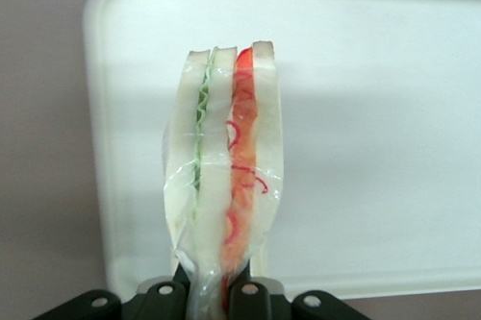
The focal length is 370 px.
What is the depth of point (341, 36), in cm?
28.7
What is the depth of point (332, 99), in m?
0.298
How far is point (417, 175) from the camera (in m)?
0.327
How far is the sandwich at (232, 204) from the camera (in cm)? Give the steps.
True size ≈ 4.1 cm
Opposite edges: (164, 204), (278, 204)
Size in the image = 278 − 164 = 114 px
Distance = focal length × true size ÷ size in the image = 370 × 4.1 ÷ 114 = 13.3 cm
